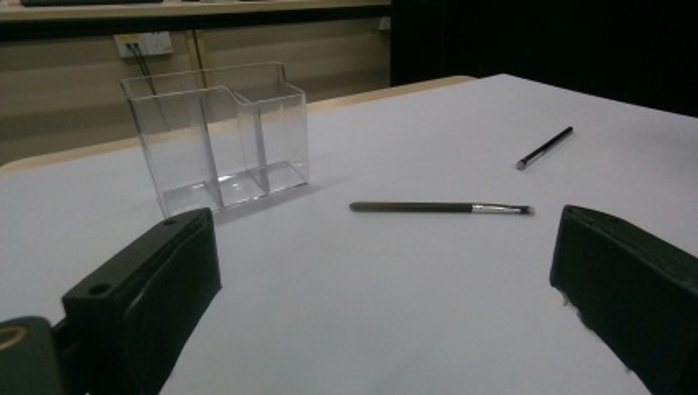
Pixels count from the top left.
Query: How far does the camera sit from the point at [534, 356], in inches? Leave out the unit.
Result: 7.5
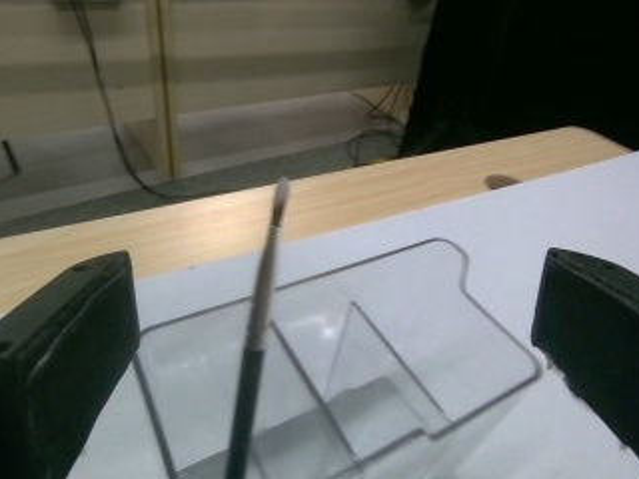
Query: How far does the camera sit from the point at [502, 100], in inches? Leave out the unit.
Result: 55.4
